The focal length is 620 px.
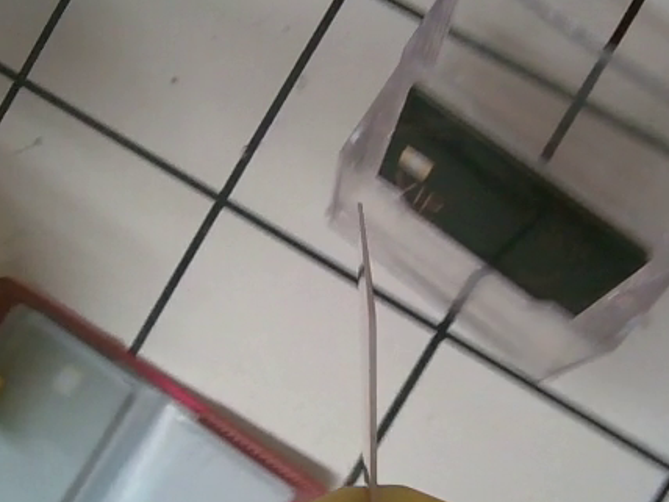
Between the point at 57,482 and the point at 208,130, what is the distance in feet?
0.490

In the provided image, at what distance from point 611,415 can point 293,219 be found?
14.0cm

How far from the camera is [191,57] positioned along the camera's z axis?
0.832ft

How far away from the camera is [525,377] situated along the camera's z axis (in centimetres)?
22.4

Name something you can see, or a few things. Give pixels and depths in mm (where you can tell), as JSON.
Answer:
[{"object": "dark card", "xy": [511, 225], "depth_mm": 196}, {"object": "clear plastic box", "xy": [394, 116]}, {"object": "holder", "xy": [97, 460], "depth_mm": 237}, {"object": "thin pale credit card", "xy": [368, 351]}]

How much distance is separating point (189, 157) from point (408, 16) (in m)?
0.101

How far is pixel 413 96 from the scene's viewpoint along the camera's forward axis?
0.616ft

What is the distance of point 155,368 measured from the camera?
244 mm

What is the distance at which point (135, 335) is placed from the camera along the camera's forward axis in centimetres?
24.6

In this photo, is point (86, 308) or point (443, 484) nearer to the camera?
point (443, 484)

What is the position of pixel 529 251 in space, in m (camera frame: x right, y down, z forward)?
(0.063, 0.000, 0.199)

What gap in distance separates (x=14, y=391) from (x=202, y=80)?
0.143 metres

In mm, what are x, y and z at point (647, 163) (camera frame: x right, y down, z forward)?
(116, -32, 226)

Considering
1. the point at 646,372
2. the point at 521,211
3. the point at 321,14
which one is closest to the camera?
the point at 521,211

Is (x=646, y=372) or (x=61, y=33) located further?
(x=61, y=33)

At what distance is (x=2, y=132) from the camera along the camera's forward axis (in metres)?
0.262

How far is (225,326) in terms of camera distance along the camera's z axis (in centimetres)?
24.2

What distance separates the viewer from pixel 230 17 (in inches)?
9.96
